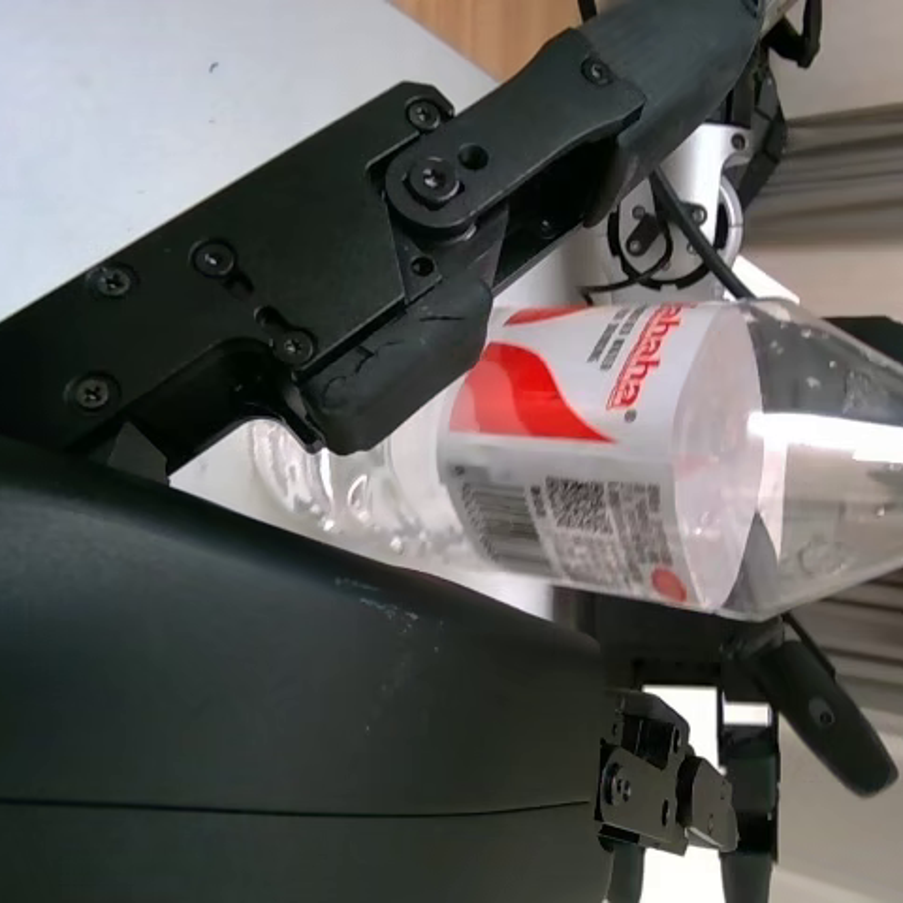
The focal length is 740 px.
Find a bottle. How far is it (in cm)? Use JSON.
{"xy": [725, 459], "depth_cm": 13.8}
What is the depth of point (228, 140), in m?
0.17
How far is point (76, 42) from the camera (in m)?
0.14
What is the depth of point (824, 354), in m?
0.14
